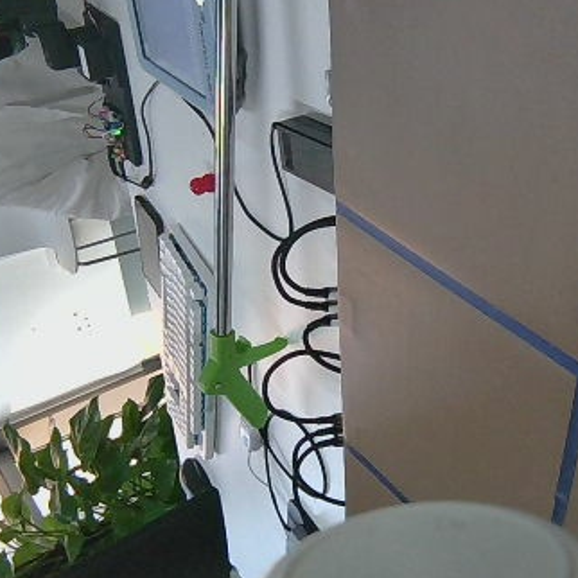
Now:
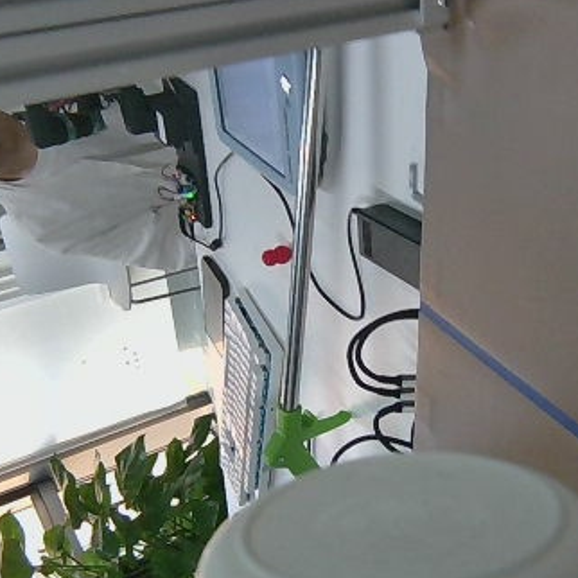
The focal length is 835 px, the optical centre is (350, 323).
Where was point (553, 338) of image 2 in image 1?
[461, 218]
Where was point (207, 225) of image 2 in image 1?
[137, 162]
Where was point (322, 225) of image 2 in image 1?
[246, 147]
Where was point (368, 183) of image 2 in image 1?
[288, 98]
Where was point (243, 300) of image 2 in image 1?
[176, 236]
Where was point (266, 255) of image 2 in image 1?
[194, 184]
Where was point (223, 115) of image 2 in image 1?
[143, 42]
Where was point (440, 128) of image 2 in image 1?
[342, 13]
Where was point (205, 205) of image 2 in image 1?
[134, 142]
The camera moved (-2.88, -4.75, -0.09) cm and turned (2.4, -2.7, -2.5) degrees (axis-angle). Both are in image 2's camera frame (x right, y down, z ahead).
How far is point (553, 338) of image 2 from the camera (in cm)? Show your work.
In image 1: (461, 218)
Lens distortion: small
With the camera's turn undone = (461, 218) rotated by (-2.4, 2.7, 2.5) degrees = (504, 259)
Parallax in y = 259 - 338 = -79 px
Pixels from centre = 259 - 323 = -64 px
Depth = (focal length * move down - pixels from centre * move ahead) / parallax = (835 * (-4.75) - (-64) * (-0.09)) / (-79) = (-3966.25 - 5.76) / (-79) = -3972.01 / (-79) = 50.3 cm
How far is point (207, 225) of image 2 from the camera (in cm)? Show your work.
In image 1: (137, 162)
Lens distortion: small
With the camera's turn undone = (137, 162) rotated by (-2.4, 2.7, 2.5) degrees = (186, 191)
Parallax in y = 191 - 225 = -34 px
Pixels from centre = 191 - 323 = -132 px
Depth = (focal length * move down - pixels from centre * move ahead) / parallax = (835 * (-4.75) - (-132) * (-0.09)) / (-34) = (-3966.25 - 11.88) / (-34) = -3978.13 / (-34) = 117.0 cm
